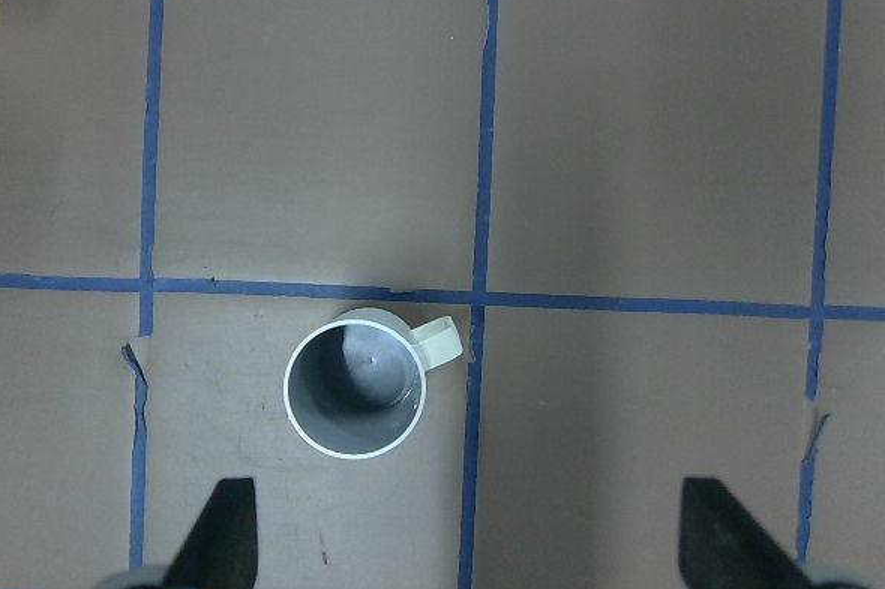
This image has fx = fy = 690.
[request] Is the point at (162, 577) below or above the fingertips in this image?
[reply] The point at (162, 577) appears below the fingertips in the image.
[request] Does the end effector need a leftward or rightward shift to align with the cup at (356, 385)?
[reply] Easy: left.
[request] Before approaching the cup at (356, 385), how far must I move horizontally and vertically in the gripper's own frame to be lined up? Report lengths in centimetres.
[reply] You'd move 5.1 centimetres to the left and 8.1 centimetres down.
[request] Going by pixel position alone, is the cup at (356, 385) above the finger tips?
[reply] Yes.
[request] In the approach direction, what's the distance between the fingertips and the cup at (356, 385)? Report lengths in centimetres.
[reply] The cup at (356, 385): 33.7 centimetres.
